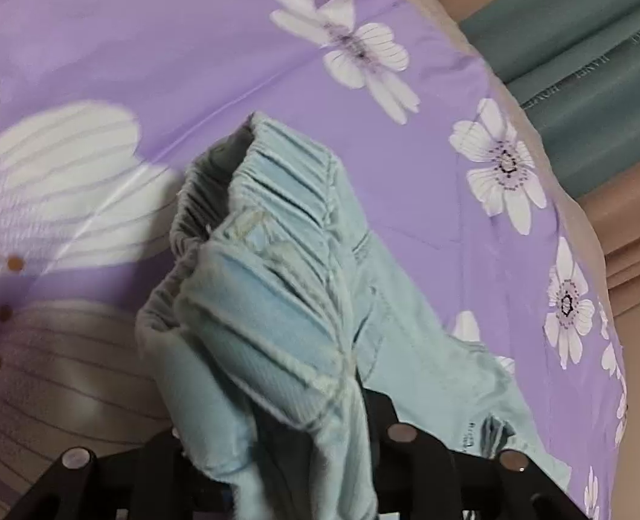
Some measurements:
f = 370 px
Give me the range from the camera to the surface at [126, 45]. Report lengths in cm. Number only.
16.9
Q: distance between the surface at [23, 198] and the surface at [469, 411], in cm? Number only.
28.4
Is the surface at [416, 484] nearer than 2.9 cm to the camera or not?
No
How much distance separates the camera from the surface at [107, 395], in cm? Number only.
10.1
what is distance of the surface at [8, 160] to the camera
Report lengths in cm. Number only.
10.2
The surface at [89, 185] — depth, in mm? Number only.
126
